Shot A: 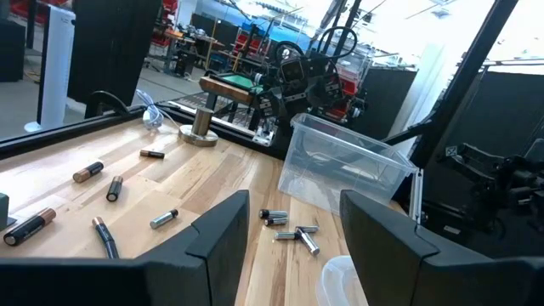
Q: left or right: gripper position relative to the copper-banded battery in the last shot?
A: Right.
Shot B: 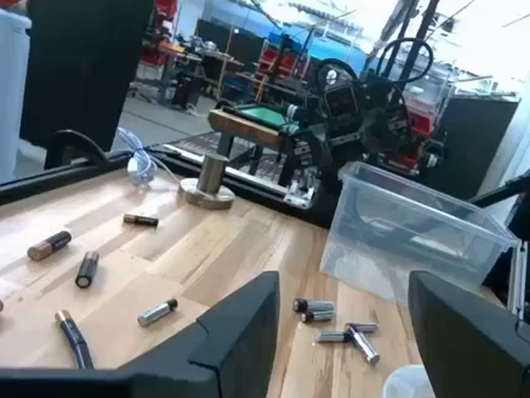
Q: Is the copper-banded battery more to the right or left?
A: Left.
